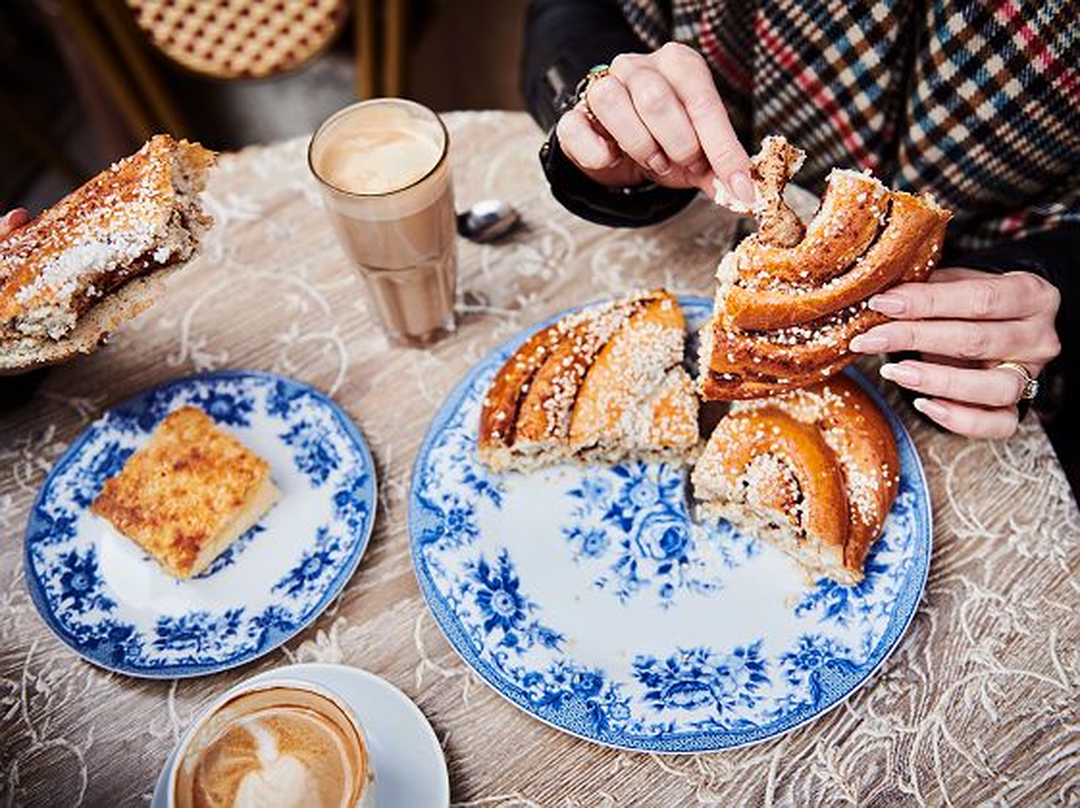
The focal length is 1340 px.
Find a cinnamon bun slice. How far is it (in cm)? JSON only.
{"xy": [811, 277], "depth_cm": 65.4}
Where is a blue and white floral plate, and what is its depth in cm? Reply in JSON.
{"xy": [645, 595], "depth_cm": 67.8}
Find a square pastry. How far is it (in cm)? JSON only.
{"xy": [187, 493], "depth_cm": 68.8}
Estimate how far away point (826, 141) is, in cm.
82.7
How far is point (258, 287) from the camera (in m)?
0.806
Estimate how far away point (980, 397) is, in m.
0.681
